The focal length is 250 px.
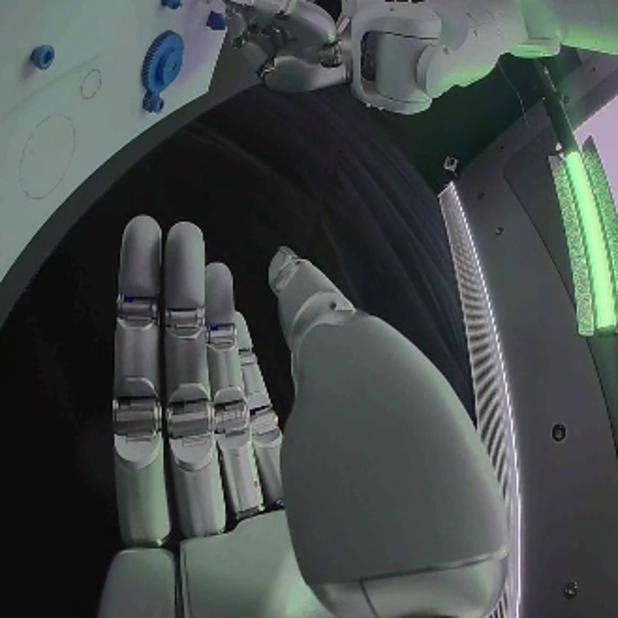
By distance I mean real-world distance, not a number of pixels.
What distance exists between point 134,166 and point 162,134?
6.3 centimetres

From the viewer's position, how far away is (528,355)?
1169mm

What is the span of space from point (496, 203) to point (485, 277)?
68.1 cm

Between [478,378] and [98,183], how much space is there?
6.138ft

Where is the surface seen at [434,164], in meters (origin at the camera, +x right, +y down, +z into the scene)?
(1.494, -1.446, 2.718)

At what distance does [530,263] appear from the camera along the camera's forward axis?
138.5 cm

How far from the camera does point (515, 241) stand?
158.1cm

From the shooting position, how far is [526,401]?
3.496ft

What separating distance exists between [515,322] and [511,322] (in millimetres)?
31

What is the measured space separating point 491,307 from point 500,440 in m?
0.828

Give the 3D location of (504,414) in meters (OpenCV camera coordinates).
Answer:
(1.135, 0.440, 1.144)

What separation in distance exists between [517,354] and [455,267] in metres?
1.009

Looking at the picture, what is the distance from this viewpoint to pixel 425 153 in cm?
266.1

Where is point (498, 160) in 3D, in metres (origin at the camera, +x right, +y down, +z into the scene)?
(1.929, -1.311, 2.077)

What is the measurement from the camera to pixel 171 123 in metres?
0.348

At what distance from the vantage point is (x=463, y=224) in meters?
2.265

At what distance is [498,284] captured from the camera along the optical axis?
1.602 metres

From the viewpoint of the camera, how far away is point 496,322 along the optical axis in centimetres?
149.0
